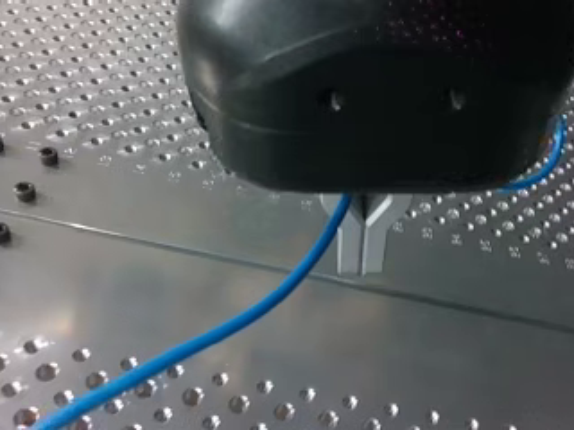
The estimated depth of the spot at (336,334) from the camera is 27.2 centimeters.
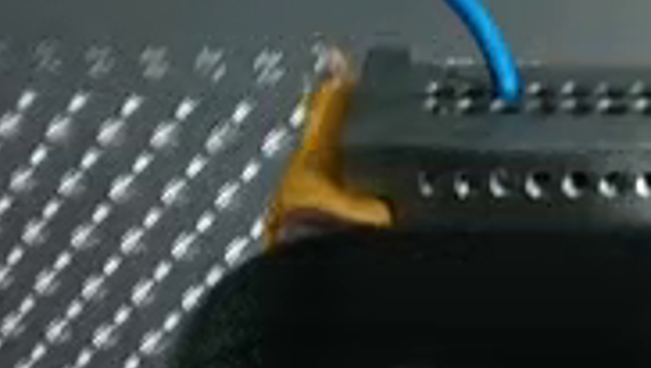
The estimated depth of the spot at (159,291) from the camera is 34.5 centimeters.
